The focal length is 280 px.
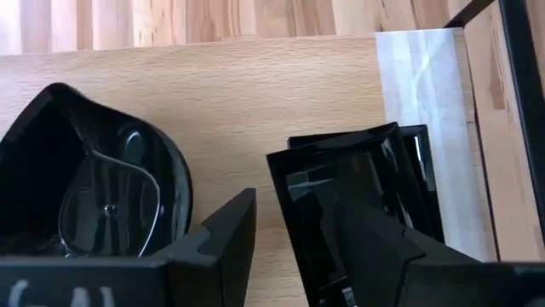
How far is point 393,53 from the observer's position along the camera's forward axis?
0.15 meters

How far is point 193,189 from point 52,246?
0.221ft

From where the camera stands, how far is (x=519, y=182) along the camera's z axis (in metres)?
0.29

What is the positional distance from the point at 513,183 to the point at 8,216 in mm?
412

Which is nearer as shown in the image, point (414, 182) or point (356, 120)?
point (414, 182)

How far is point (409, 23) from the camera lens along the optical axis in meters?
0.31

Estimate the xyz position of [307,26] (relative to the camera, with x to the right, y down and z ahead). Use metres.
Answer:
(0.037, -0.145, 0.307)

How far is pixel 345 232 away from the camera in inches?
3.62

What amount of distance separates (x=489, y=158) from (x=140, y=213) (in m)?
0.34

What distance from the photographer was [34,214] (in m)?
0.12

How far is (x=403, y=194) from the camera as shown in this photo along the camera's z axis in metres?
0.11

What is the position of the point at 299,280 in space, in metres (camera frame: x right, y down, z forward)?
(0.012, 0.062, 0.136)

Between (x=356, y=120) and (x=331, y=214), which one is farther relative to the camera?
(x=356, y=120)

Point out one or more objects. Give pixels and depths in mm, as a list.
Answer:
- rounded black plate [94, 192]: 131 mm

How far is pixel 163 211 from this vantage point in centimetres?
12.8

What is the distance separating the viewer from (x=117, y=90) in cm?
14.3

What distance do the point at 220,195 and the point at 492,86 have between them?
33.3 cm

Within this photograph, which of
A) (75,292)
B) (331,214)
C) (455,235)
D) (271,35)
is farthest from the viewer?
(271,35)
